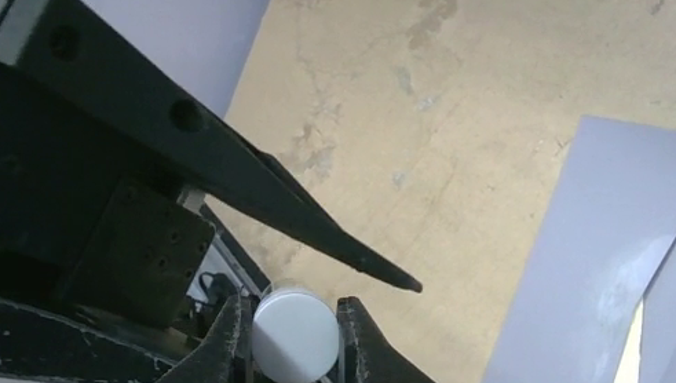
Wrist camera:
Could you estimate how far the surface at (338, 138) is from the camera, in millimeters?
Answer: about 626mm
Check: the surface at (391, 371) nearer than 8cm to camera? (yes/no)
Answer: no
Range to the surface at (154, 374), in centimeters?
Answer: about 15.1cm
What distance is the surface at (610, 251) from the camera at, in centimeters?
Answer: about 39.6cm
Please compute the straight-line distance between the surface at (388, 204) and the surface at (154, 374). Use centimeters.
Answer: about 41.5cm
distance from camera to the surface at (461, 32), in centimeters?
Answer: about 52.7cm
